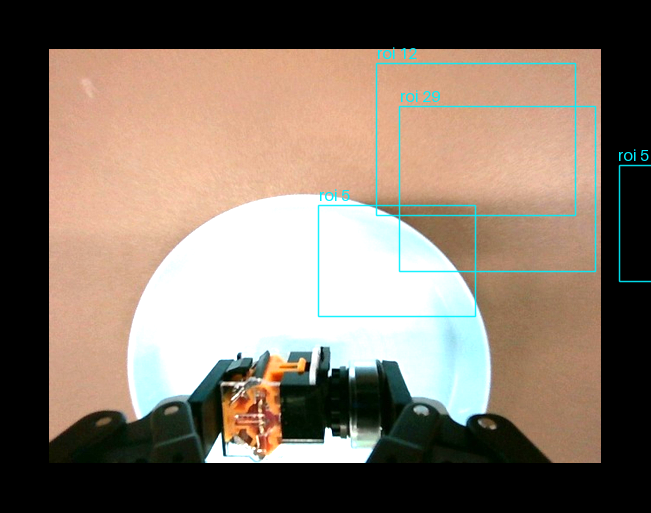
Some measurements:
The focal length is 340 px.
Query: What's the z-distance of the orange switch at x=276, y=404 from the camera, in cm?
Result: 13
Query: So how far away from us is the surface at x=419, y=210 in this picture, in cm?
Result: 18
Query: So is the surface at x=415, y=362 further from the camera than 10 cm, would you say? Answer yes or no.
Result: Yes.
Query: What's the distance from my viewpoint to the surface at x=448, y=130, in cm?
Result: 17
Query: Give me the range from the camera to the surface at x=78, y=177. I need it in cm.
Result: 18
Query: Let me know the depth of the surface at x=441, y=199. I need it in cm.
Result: 18
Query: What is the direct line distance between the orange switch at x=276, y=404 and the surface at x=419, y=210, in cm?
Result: 12
